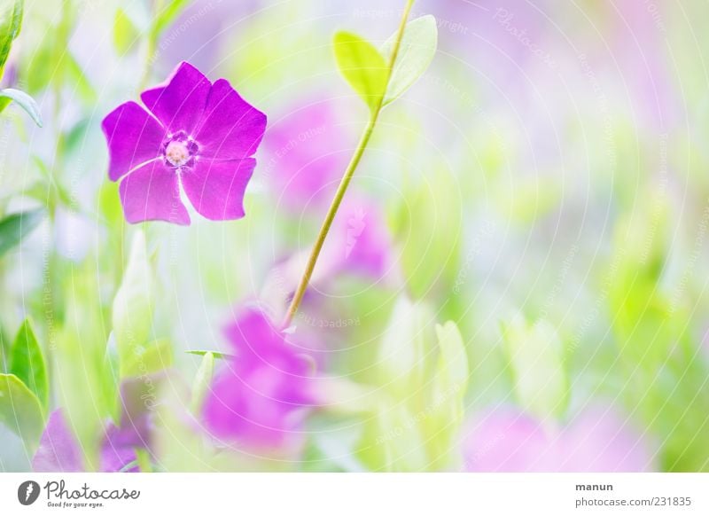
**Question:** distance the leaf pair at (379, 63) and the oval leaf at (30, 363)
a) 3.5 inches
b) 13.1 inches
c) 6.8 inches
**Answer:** a

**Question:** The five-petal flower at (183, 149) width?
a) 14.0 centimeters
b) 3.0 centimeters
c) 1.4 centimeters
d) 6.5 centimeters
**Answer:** b

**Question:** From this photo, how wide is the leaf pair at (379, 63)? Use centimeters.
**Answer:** 1.9 centimeters

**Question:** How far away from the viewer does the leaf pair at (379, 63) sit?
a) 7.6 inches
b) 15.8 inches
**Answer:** a

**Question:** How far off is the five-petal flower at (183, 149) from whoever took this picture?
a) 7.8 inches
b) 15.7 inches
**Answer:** a

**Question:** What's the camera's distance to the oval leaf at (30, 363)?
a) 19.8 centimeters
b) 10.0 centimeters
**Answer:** a

